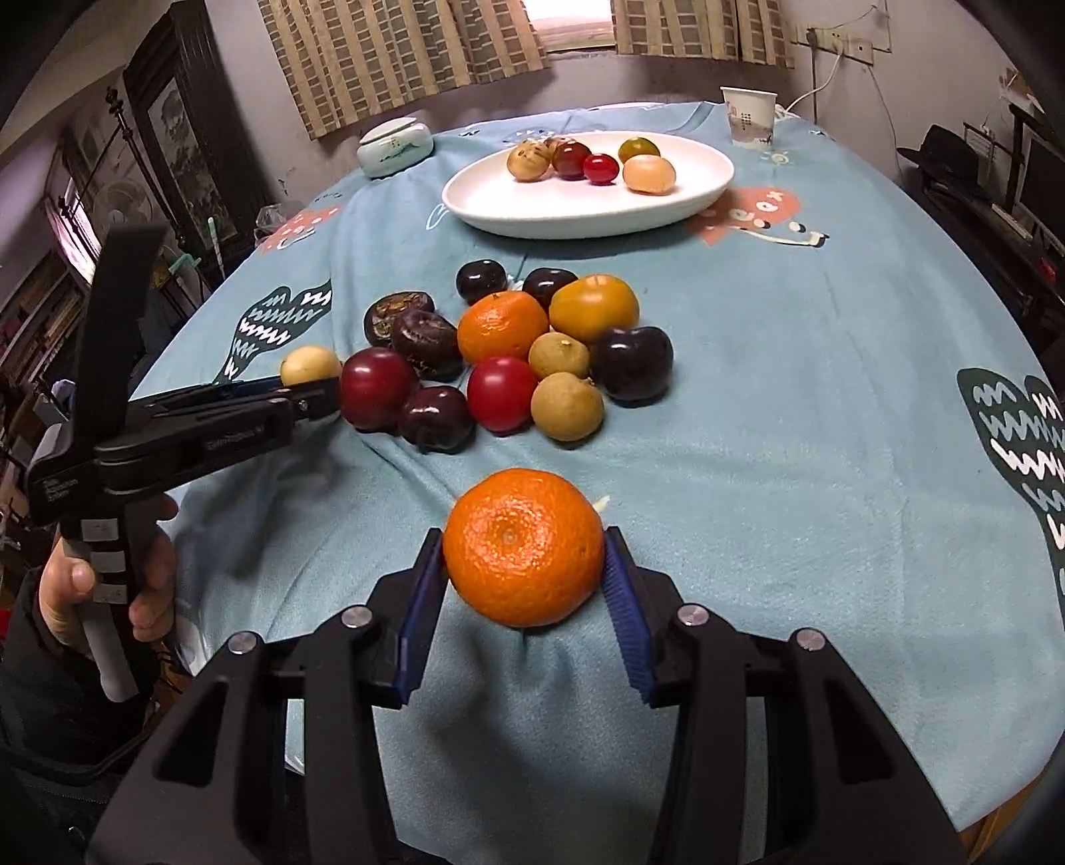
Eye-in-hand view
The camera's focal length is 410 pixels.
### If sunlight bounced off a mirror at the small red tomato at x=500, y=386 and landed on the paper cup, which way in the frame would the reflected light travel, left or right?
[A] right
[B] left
A

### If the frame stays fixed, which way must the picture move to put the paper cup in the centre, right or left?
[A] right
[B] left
B

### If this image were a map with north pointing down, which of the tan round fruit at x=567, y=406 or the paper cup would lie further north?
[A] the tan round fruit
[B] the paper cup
A

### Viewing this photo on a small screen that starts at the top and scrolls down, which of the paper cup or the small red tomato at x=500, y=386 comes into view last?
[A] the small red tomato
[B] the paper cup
A

